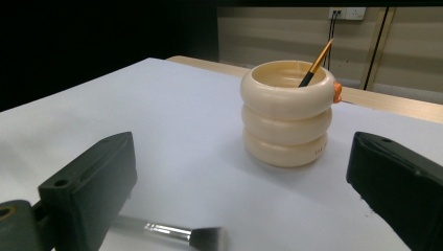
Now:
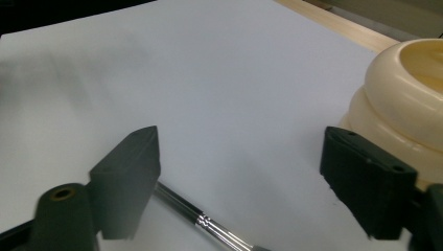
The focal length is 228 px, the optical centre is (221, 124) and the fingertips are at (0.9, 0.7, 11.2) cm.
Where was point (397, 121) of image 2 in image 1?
[261, 111]
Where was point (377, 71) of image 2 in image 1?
[245, 88]
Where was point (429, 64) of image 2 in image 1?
[278, 78]
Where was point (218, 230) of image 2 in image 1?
[164, 229]
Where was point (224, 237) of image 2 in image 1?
[168, 231]
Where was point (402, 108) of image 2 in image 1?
[260, 102]
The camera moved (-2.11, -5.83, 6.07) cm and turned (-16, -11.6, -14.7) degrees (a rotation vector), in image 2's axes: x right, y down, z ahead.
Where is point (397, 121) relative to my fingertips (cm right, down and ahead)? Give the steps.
In image 1: (261, 111)
Lens distortion: small
With the camera's turn undone = (261, 111) rotated by (16, 11.6, 14.7) degrees = (325, 61)
Disparity in x = 325 - 397 = -72 px
Pixels from centre = 325 - 221 = 104 px
Depth = (focal length * move right - pixels from centre * move ahead) / disparity = (228 * (-2.11) - 104 * 6.07) / (-72) = (-481.08 - 631.28) / (-72) = -1112.36 / (-72) = 15.4 cm
Right of the camera ~ 12.1 cm
Down from the camera ~ -0.2 cm
From the fingertips = (right, down, depth) - fingertips = (12.1, -0.2, 15.4) - (0.9, 0.7, 11.2) = (11.2, -0.9, 4.2) cm
Between the fingers? no
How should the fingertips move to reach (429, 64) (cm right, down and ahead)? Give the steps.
In image 1: (278, 78)
Lens distortion: small
With the camera's turn undone = (278, 78) rotated by (16, 11.6, 14.7) degrees = (360, 26)
Disparity in x = 360 - 429 = -69 px
Pixels from centre = 360 - 221 = 139 px
Depth = (focal length * move right - pixels from centre * move ahead) / disparity = (228 * (-2.11) - 139 * 6.07) / (-69) = (-481.08 - 843.73) / (-69) = -1324.81 / (-69) = 19.2 cm
Right of the camera ~ 17.8 cm
Down from the camera ~ -5.1 cm
From the fingertips = (right, down, depth) - fingertips = (17.8, -5.1, 19.2) - (0.9, 0.7, 11.2) = (16.9, -5.8, 8.0) cm
Between the fingers? no
